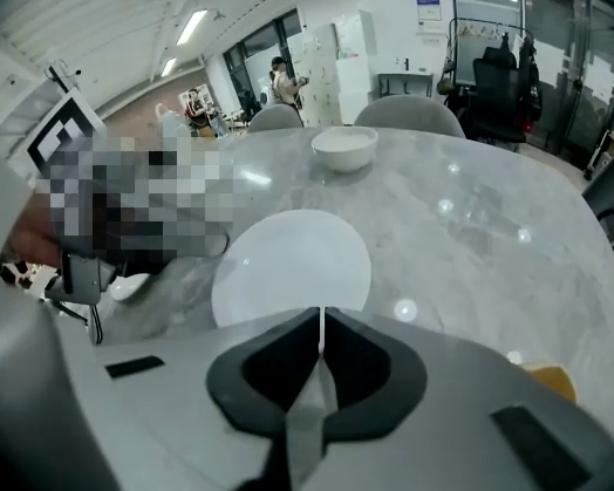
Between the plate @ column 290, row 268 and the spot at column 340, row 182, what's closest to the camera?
Looks like the plate @ column 290, row 268.
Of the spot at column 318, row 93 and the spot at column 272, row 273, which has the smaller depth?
The spot at column 272, row 273 is nearer.
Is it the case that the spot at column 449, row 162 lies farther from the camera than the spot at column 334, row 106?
No
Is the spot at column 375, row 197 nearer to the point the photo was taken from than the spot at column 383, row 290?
No
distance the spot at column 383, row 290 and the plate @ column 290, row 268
Straight line: 9.1 cm.
